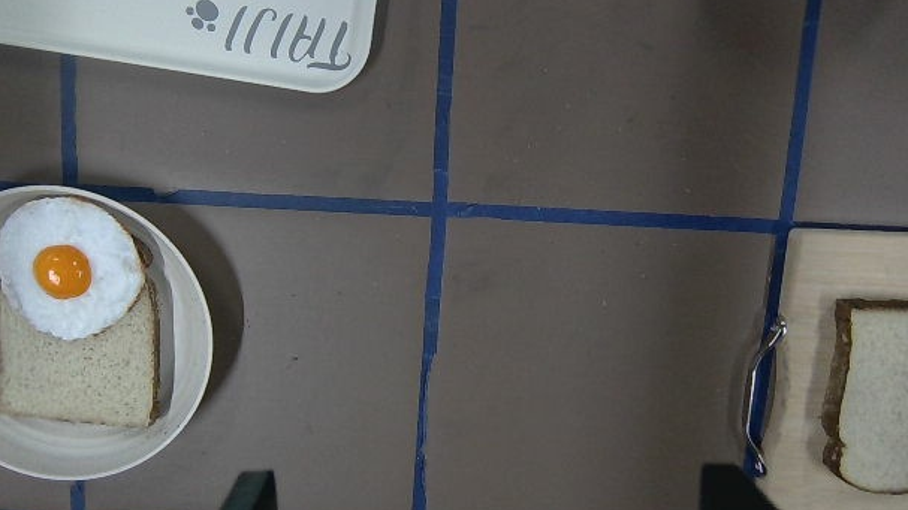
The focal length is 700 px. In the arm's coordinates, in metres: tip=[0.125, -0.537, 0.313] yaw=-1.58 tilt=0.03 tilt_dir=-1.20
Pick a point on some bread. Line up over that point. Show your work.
Bread: pixel (866, 397)
Where the gripper would land: (439, 269)
Error right in the picture ≈ 0.288 m
Error up in the picture ≈ -0.091 m
Picture right, in the arm's axes = (cos(yaw), sin(yaw)) = (cos(-1.58), sin(-1.58)) = (-0.009, -1.000)
Picture up, in the arm's axes = (-sin(yaw), cos(yaw)) = (1.000, -0.009)
Move = error right × picture right + error up × picture up = 0.288 × (-0.009, -1.000) + (-0.091) × (1.000, -0.009) = (-0.094, -0.287) m
Target = tip + move = (0.125, -0.537) + (-0.094, -0.287) = (0.031, -0.824) m
Length of the move = √((-0.094)² + (-0.287)²) = 0.302 m
Lined up to begin with (within 0.02 m)? 0.302 ≥ 0.02, so no
